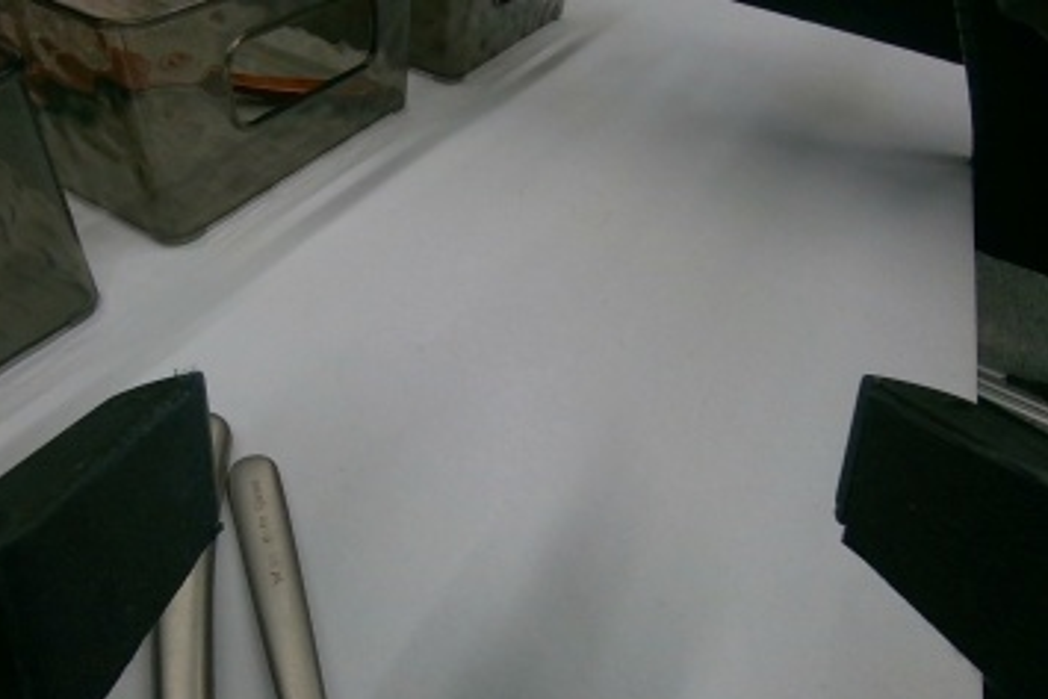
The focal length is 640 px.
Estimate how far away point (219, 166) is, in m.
0.228
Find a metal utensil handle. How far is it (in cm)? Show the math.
Pixel: (258, 505)
Edge pixels: (252, 589), (298, 579)
Size in pixels = √((298 - 252)² + (589 - 579)²) = 47 px
True size ≈ 1.1 cm
Distance = focal length × true size / size in pixels = 640 × 1.1 / 47 = 15.0 cm
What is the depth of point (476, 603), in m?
0.158
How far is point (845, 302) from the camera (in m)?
0.260
